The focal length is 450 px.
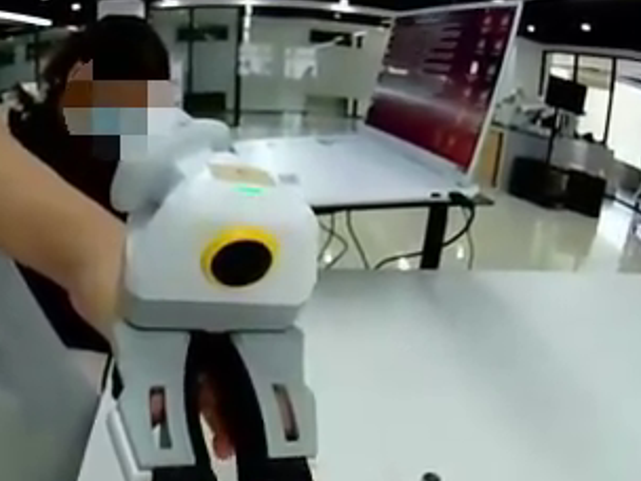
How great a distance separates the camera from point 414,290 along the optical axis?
606mm

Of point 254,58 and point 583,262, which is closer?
point 583,262

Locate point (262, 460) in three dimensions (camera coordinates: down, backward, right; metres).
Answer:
(0.082, -0.151, -0.020)

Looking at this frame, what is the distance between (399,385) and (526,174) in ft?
16.870

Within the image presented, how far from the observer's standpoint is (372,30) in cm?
558.6

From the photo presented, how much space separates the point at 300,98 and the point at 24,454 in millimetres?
5884

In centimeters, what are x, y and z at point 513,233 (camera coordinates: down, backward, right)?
(-11.6, -379.7, 174.9)

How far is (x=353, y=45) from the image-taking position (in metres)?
5.598

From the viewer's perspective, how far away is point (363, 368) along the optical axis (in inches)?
16.70

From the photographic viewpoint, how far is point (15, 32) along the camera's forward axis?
4372mm

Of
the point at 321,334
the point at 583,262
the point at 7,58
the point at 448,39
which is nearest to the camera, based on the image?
the point at 321,334

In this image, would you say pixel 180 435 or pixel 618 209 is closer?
pixel 180 435

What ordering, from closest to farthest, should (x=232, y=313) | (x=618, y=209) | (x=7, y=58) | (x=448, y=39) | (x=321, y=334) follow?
(x=232, y=313), (x=321, y=334), (x=448, y=39), (x=7, y=58), (x=618, y=209)

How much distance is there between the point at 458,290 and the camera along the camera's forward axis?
2.029 feet

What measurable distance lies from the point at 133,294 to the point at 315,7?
620.4 cm

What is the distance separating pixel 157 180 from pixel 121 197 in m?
0.019

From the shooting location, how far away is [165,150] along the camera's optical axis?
159 mm

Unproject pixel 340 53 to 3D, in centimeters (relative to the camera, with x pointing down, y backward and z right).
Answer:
(-249.2, -561.8, 33.4)

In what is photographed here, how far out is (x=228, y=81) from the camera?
564.3 centimetres

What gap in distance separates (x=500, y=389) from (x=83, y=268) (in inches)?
15.32

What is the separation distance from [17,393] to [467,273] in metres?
0.624

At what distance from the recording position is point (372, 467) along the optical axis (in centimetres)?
30.4

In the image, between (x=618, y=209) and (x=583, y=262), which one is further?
(x=618, y=209)
